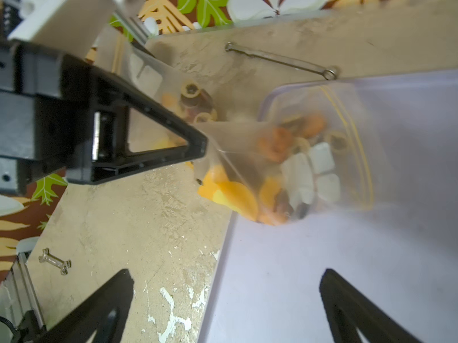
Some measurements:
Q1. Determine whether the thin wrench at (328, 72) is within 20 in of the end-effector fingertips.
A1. yes

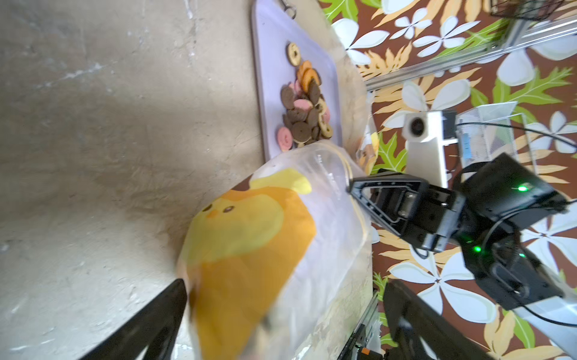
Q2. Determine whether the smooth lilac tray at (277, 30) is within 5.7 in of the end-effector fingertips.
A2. no

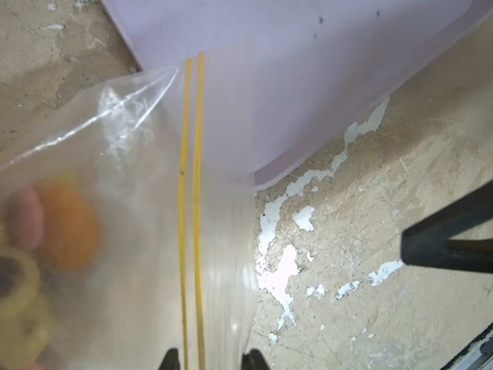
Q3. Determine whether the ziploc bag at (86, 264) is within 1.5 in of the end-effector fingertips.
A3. no

